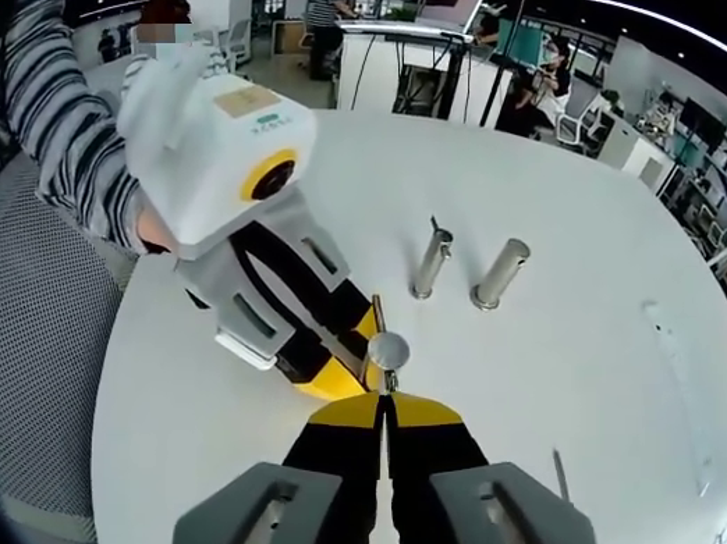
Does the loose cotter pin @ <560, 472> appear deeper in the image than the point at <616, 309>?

no

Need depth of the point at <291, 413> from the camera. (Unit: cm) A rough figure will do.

16 centimeters

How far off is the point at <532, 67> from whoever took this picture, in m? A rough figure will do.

1.16 meters

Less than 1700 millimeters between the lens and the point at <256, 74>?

no

